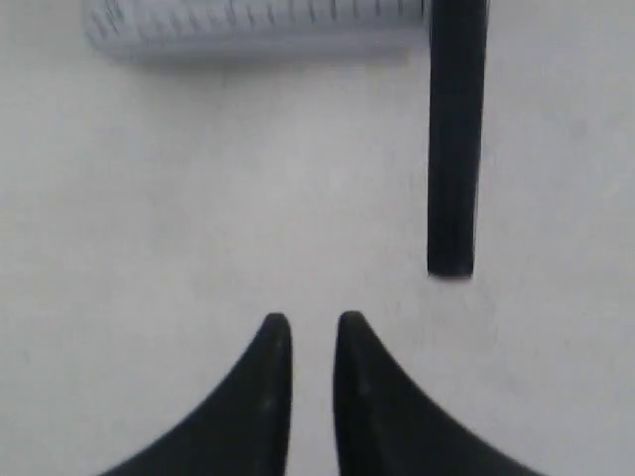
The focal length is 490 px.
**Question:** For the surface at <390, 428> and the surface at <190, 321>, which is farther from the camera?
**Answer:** surface at <190, 321>

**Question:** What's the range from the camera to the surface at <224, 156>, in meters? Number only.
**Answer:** 0.292

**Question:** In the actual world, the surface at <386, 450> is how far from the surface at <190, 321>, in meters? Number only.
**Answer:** 0.246

